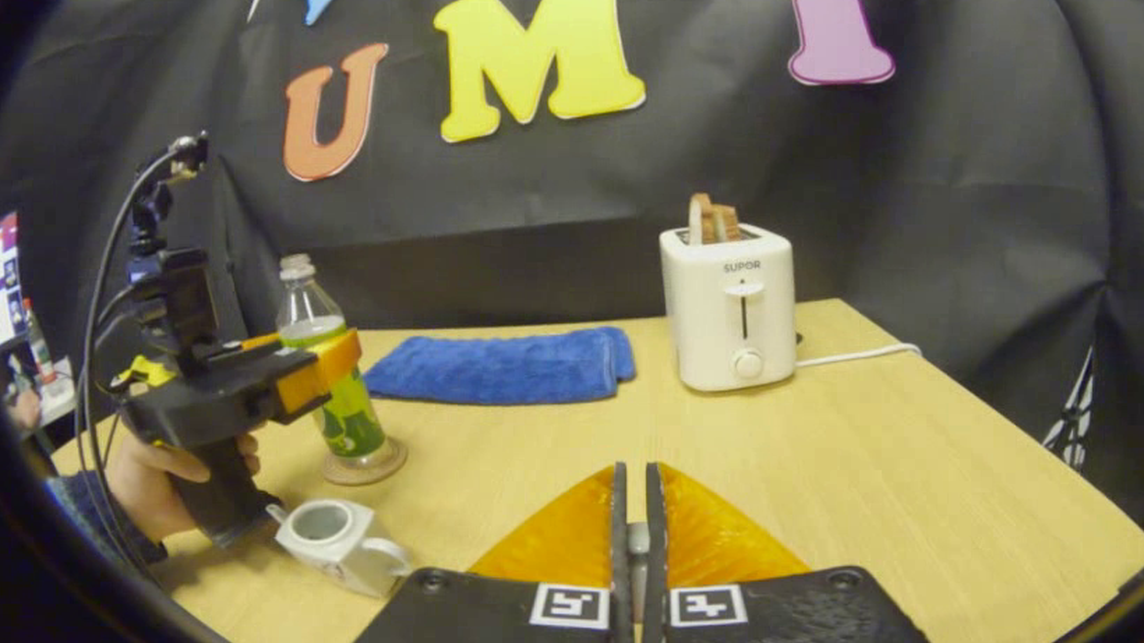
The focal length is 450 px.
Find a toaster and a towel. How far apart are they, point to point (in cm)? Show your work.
Toaster: at (726, 276), depth ≈ 40.1 cm
Towel: at (564, 367), depth ≈ 50.1 cm
Gap in the image plane ≈ 20.4 cm
Depth gap = 50.1 - 40.1 = 10.0 cm
Straight-line distance = √(gap in the image plane² + depth gap²) = √(20.4² + 10.0²) = 22.7 cm
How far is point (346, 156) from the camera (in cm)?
71.5
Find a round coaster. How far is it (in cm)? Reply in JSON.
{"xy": [341, 472], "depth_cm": 29.9}
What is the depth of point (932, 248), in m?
0.522
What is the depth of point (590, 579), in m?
0.074
